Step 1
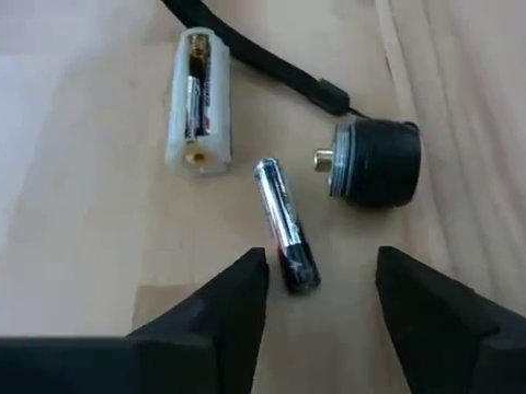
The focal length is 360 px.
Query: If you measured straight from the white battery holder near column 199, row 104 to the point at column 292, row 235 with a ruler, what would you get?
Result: The straight-line distance between the white battery holder near column 199, row 104 and the point at column 292, row 235 is 2 in.
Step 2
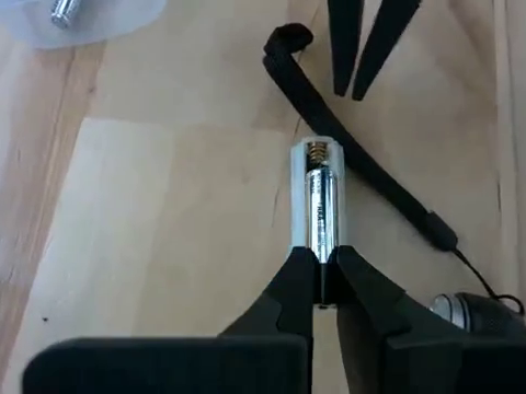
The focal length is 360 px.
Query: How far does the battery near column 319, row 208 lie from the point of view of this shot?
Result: The camera is separated from the battery near column 319, row 208 by 5 in.
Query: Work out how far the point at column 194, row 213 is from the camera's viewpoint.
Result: The point at column 194, row 213 lies at roughly 6 in from the camera.
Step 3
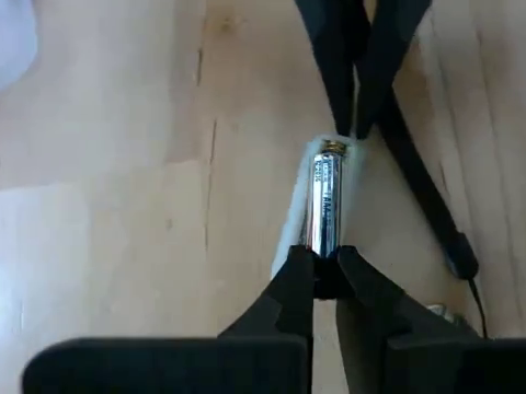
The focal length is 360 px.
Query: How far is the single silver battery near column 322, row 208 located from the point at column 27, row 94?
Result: From the single silver battery near column 322, row 208 to the point at column 27, row 94 it is 5 in.
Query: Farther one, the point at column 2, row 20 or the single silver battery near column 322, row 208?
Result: From the camera's viewpoint, the farther of the point at column 2, row 20 and the single silver battery near column 322, row 208 is the point at column 2, row 20.
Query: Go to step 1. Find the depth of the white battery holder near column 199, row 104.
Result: The white battery holder near column 199, row 104 appears at a camera distance of 5 in.
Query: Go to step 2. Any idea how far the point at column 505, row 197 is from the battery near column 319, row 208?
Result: The point at column 505, row 197 and the battery near column 319, row 208 sit about 3 in from each other.
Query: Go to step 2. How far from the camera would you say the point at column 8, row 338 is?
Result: From where the picture was taken, the point at column 8, row 338 is about 6 in away.
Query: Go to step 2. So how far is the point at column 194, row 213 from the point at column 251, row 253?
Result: The straight-line distance between the point at column 194, row 213 and the point at column 251, row 253 is 1 in.
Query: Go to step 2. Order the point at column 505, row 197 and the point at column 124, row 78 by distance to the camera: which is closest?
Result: Looking at the point at column 505, row 197 and the point at column 124, row 78, the camera sits closer to the point at column 505, row 197.
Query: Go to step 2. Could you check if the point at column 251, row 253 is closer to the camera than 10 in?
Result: yep
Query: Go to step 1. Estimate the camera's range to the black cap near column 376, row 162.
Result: The distance from the camera to the black cap near column 376, row 162 is 4 in.
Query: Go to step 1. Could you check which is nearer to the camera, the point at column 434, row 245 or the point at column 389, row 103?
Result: Comparing the point at column 434, row 245 and the point at column 389, row 103, the smaller distance from the camera belongs to the point at column 434, row 245.
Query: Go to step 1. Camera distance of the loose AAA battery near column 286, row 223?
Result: The picture puts the loose AAA battery near column 286, row 223 at a depth of 4 in.
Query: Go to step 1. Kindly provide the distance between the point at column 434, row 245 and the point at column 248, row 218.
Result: Measured in 3D, the distance from the point at column 434, row 245 to the point at column 248, row 218 is 2 in.
